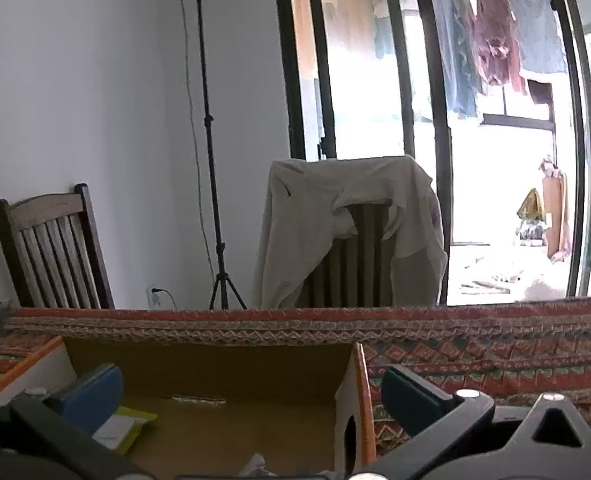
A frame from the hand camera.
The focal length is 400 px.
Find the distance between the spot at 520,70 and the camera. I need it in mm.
2470 millimetres
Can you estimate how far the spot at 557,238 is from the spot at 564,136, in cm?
98.4 centimetres
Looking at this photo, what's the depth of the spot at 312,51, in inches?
73.8 inches
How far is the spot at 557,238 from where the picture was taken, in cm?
326.8 centimetres
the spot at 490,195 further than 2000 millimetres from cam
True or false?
true
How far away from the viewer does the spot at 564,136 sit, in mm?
3081 millimetres
